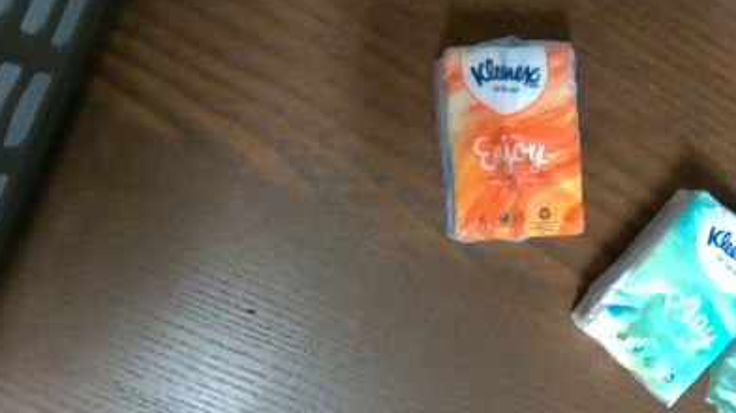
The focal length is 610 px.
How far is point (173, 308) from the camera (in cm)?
25.5
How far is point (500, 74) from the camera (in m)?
0.23
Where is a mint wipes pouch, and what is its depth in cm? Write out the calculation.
Position in the image: (695, 276)
Endpoints: (630, 246), (731, 339)
Size in pixels = √((731 - 630)² + (339 - 246)²) = 137 px
True size ≈ 5.2 cm
Distance from the camera = focal length · true size / size in pixels = 610 · 5.2 / 137 = 23.2 cm
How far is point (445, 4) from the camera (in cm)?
25.2
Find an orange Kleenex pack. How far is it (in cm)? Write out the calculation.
Position in the image: (507, 77)
Endpoints: (503, 40), (514, 239)
Size in pixels = √((514 - 503)² + (239 - 40)²) = 199 px
True size ≈ 7.5 cm
Distance from the camera = focal length · true size / size in pixels = 610 · 7.5 / 199 = 23.0 cm
